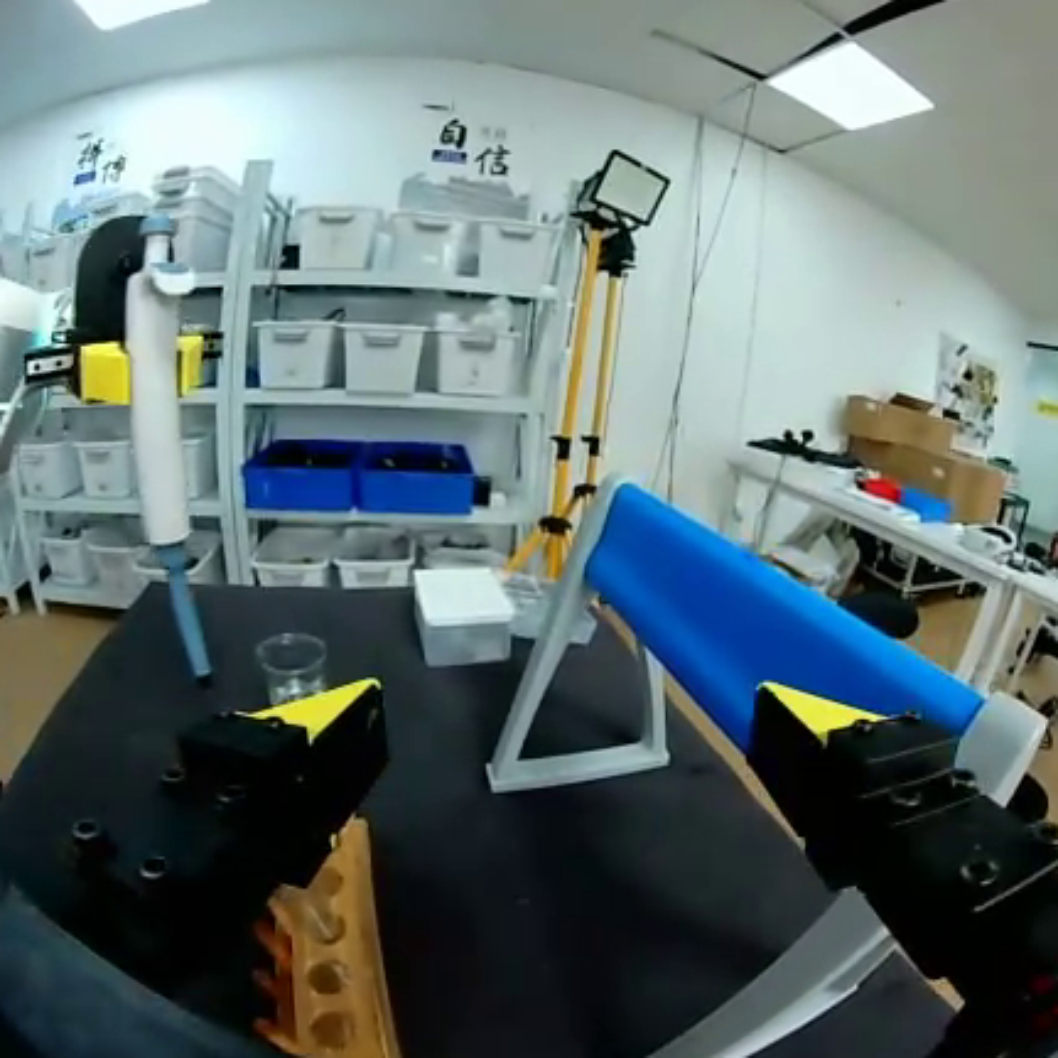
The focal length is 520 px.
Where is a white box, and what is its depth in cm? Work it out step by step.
Pixel: (460, 602)
Edge pixels: (418, 619), (514, 613)
Size in pixels = √((514 - 418)² + (619 - 613)²) = 96 px
Physical size ≈ 10.8 cm
Distance = focal length × physical size / size in pixels = 520 × 10.8 / 96 = 58.5 cm
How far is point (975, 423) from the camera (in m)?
3.528
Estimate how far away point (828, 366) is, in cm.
290.3
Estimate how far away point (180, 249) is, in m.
1.275
